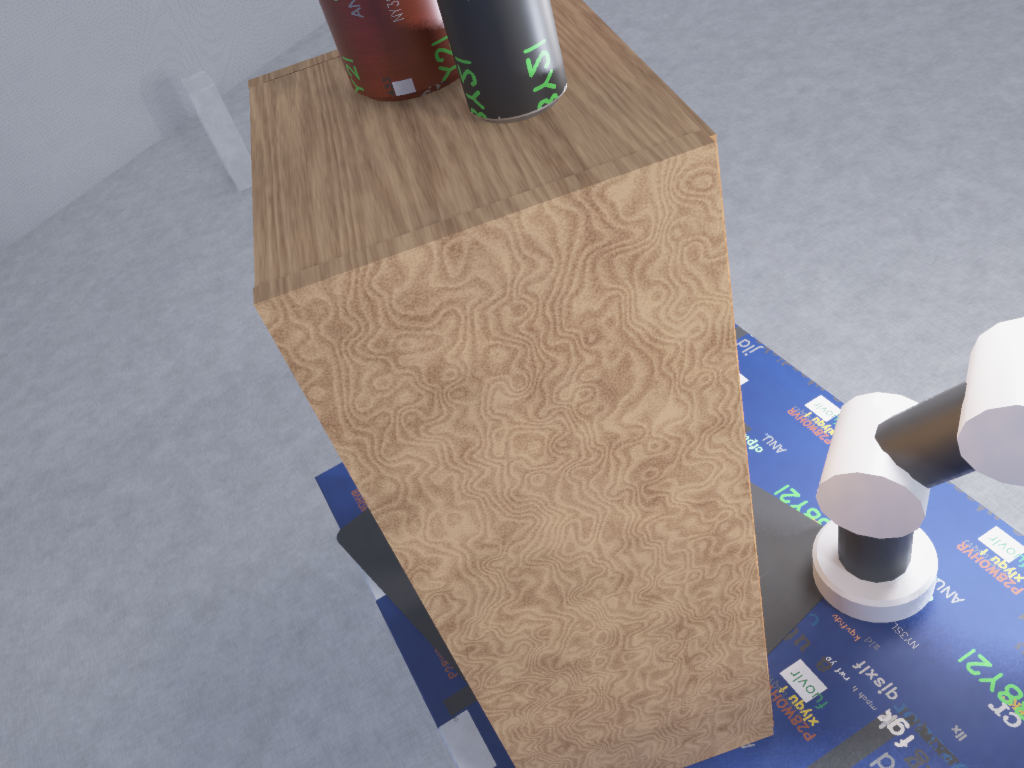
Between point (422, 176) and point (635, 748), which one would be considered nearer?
point (422, 176)

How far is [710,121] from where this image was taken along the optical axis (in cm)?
296.1

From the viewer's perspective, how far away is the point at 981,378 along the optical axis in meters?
0.633

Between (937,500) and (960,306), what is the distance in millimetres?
1355

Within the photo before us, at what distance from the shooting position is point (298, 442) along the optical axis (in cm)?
229.8

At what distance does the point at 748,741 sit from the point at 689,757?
55 millimetres

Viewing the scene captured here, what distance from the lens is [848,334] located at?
2.094 meters

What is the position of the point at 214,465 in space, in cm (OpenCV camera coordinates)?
(-78.2, 21.4, 231.4)

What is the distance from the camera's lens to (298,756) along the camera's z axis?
165.5 centimetres

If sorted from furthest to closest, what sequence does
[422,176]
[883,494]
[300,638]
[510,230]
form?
1. [300,638]
2. [883,494]
3. [422,176]
4. [510,230]

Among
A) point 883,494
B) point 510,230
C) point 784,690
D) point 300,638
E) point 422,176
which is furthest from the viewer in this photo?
point 300,638

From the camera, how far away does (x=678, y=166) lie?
389mm

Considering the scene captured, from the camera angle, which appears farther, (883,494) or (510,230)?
(883,494)

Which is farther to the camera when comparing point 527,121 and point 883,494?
point 883,494

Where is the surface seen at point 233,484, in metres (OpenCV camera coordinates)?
(-0.710, 0.256, 2.243)

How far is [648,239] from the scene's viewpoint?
16.15 inches

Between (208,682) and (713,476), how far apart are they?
1.599 metres

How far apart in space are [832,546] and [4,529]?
2.236 metres

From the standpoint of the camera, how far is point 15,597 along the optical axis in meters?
2.142

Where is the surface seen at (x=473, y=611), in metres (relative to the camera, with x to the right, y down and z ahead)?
(-0.024, 0.144, 0.558)

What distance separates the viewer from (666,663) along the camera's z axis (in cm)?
65.4

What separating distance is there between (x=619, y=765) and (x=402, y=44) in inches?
23.19

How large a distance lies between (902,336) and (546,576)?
1.752 m
